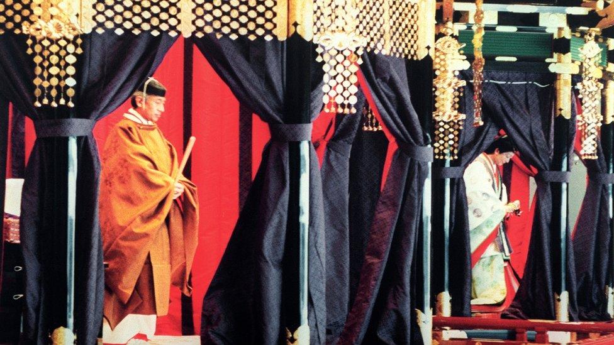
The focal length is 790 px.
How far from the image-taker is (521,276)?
7531 mm

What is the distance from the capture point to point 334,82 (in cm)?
469

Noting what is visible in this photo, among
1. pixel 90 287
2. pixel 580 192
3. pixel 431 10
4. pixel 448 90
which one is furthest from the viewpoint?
pixel 580 192

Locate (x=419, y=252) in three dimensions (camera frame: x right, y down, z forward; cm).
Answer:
(75, 53, 524)

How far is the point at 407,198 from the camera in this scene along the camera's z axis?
5.24m

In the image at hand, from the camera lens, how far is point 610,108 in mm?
7766

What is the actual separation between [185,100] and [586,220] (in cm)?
436

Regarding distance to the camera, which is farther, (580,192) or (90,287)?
(580,192)

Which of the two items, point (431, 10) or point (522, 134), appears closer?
point (431, 10)

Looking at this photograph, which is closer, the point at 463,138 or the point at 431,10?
the point at 431,10

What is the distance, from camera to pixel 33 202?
4.39 metres

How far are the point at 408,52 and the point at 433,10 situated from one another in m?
0.34

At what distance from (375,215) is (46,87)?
2.29 metres

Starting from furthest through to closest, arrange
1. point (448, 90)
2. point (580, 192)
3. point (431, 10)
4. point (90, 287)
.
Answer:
point (580, 192), point (448, 90), point (431, 10), point (90, 287)

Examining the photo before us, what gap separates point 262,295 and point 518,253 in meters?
3.81

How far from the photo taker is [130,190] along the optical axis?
5090mm

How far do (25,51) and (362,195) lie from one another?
2.71 m

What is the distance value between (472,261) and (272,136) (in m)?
3.29

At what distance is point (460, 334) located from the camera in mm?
6844

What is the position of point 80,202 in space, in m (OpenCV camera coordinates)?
(-1.26, 0.17, 4.42)

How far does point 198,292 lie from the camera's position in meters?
5.34

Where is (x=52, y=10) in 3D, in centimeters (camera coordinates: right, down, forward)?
(-136, -87, 424)

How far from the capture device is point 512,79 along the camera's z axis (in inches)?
290
